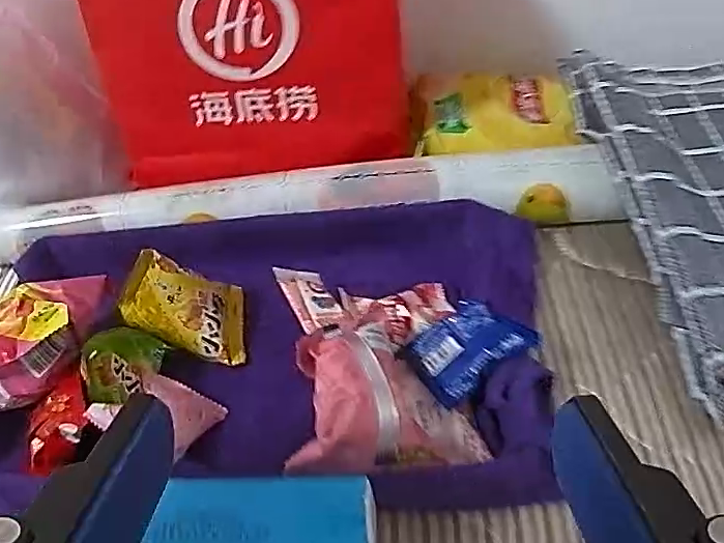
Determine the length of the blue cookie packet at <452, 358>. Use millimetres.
Approx. 56 millimetres
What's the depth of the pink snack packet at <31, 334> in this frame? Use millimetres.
Approx. 321 millimetres
